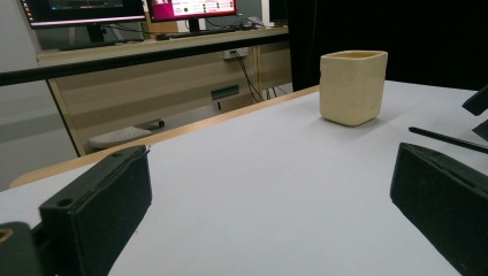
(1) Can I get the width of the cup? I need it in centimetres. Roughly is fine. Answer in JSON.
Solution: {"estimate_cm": 10}
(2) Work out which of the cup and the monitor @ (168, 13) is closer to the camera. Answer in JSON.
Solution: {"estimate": "cup"}
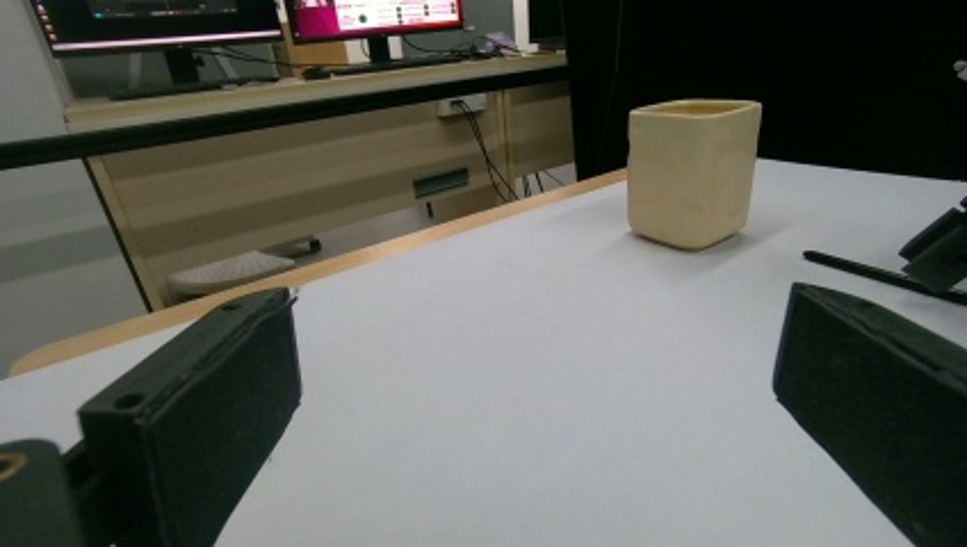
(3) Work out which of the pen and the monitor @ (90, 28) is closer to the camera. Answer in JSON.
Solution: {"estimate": "pen"}
